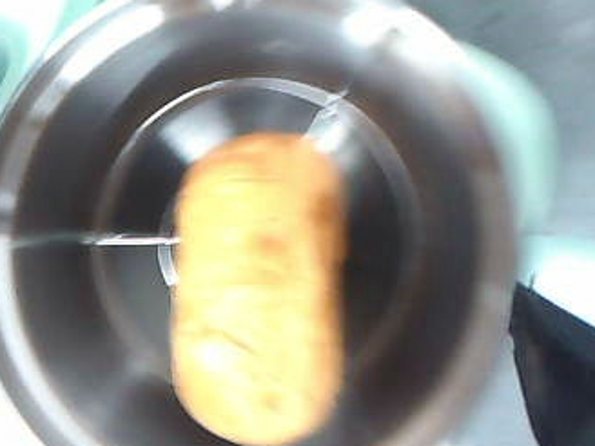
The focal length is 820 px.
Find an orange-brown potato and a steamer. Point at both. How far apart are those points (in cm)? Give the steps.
Orange-brown potato: pixel (258, 285), depth ≈ 21.5 cm
Steamer: pixel (242, 236), depth ≈ 21.9 cm
Offset across the image ≈ 1.3 cm
Depth offset = 21.9 - 21.5 = 0.4 cm
Total distance = sqrt(offset across the image^2 + depth offset^2) = sqrt(1.3^2 + 0.4^2) = 1.4 cm
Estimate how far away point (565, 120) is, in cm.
35.3
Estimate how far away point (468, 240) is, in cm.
22.8
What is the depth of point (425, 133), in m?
0.227
